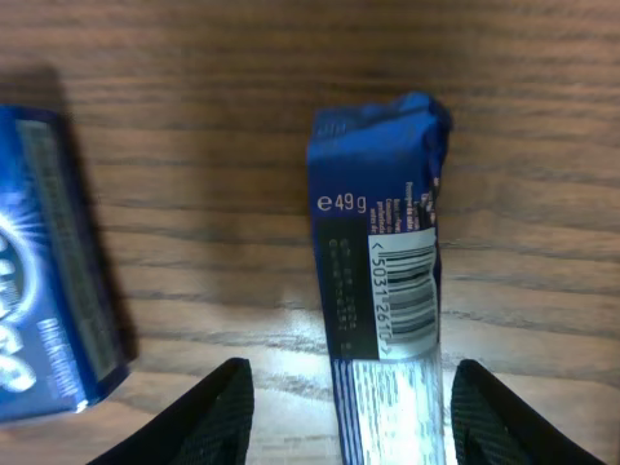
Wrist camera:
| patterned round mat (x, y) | patterned round mat not visible |
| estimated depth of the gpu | no gpu visible |
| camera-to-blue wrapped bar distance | 3.7 in |
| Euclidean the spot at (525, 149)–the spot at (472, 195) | 0.8 in |
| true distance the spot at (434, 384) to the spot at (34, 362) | 3.9 in |
